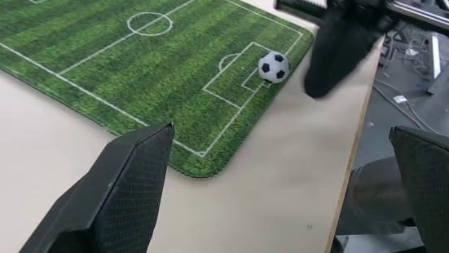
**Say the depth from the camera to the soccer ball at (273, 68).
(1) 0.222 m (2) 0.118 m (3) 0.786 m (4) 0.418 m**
(1)

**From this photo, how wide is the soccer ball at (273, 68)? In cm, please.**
2.2 cm

